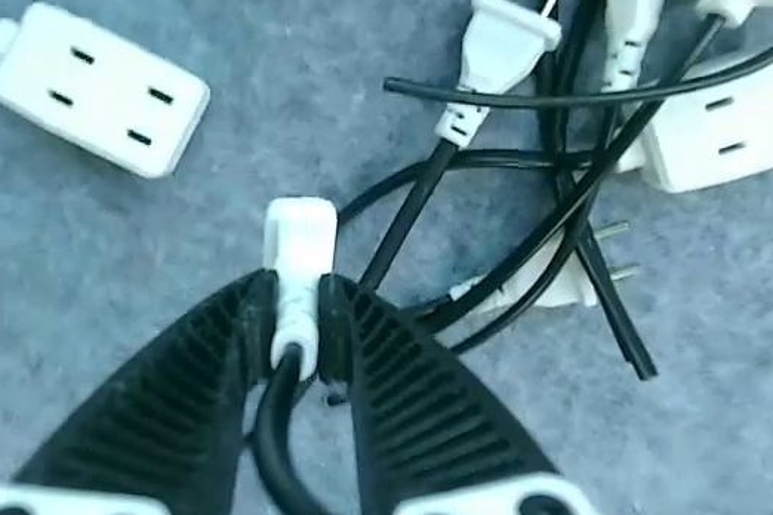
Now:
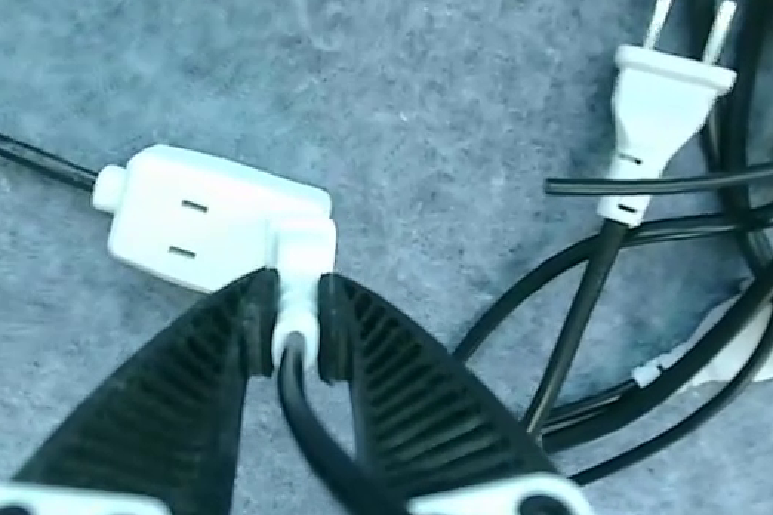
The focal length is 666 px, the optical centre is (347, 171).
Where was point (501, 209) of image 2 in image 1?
[357, 126]
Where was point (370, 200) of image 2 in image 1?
[246, 102]
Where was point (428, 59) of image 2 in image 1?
out of view
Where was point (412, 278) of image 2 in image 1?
[271, 179]
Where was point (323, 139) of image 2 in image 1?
[215, 38]
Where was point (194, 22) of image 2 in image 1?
out of view
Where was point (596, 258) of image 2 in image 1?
[430, 173]
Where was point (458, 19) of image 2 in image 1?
out of view
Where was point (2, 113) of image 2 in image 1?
out of view
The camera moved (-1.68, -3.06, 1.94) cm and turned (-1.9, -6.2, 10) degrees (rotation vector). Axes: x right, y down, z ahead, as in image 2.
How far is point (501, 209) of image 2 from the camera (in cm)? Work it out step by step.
Match in image 1: (357, 126)
Lens distortion: small
Without the rotation = (357, 126) rotated by (1.9, 6.2, -10) degrees = (419, 96)
Shift in y = 96 - 209 = -113 px
Pixels from centre = 96 - 171 = -75 px
Depth = (focal length * move down - pixels from centre * move ahead) / shift = (666 * (-3.06) - (-75) * 1.94) / (-113) = (-2037.96 - (-145.5)) / (-113) = -1892.46 / (-113) = 16.7 cm
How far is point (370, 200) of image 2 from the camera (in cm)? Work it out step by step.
Match in image 1: (246, 102)
Lens distortion: small
Without the rotation = (246, 102) rotated by (1.9, 6.2, -10) degrees = (306, 93)
Shift in y = 93 - 200 = -107 px
Pixels from centre = 93 - 171 = -78 px
Depth = (focal length * move down - pixels from centre * move ahead) / shift = (666 * (-3.06) - (-78) * 1.94) / (-107) = (-2037.96 - (-151.32)) / (-107) = -1886.64 / (-107) = 17.6 cm
